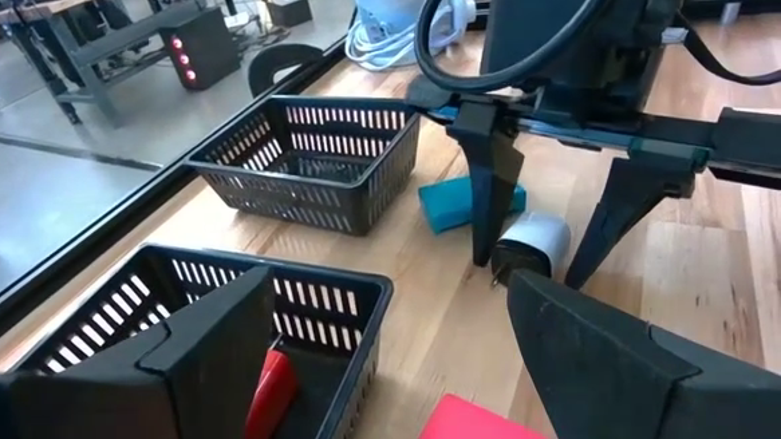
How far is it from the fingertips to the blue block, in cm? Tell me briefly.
Looks like 18.7 centimetres.

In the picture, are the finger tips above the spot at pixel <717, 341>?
Yes.

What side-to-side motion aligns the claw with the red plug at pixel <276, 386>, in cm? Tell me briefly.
Estimate: 4.6 centimetres to the left.

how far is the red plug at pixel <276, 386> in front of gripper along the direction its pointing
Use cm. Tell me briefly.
About 6.1 centimetres, forward only.

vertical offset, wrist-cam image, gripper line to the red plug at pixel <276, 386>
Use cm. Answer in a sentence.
I'd say 8.2 centimetres down.

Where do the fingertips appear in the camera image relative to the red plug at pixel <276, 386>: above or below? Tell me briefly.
In the camera image, the fingertips are above the red plug at pixel <276, 386>.

